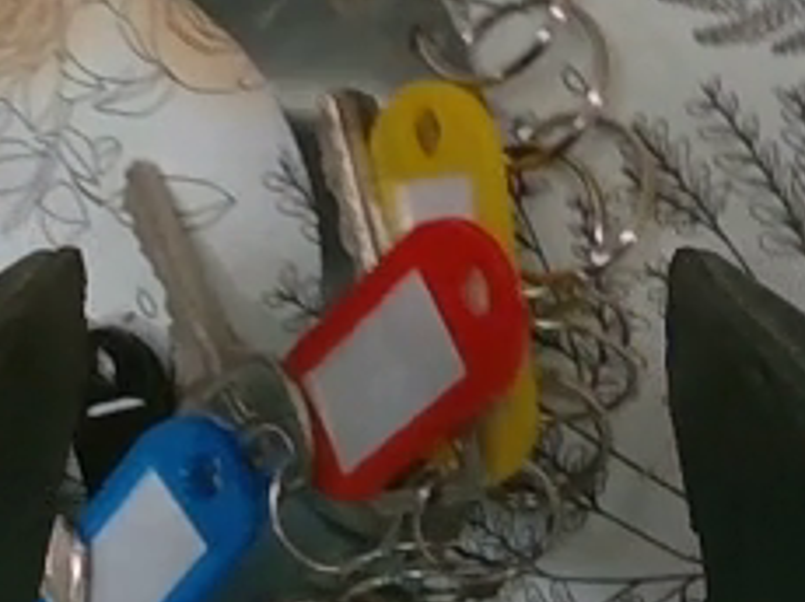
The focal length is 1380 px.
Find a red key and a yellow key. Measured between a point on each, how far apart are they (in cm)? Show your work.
Red key: pixel (425, 341), depth: about 16.2 cm
Yellow key: pixel (432, 145), depth: about 16.8 cm
Gap across the image: about 2.3 cm
Depth gap = 16.8 - 16.2 = 0.6 cm
Distance = sqrt(gap across the image^2 + depth gap^2) = sqrt(2.3^2 + 0.6^2) = 2.4 cm
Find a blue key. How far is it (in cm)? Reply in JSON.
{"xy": [176, 516], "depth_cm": 18.8}
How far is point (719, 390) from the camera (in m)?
0.125
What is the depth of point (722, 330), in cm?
12.3
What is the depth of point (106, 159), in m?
0.202
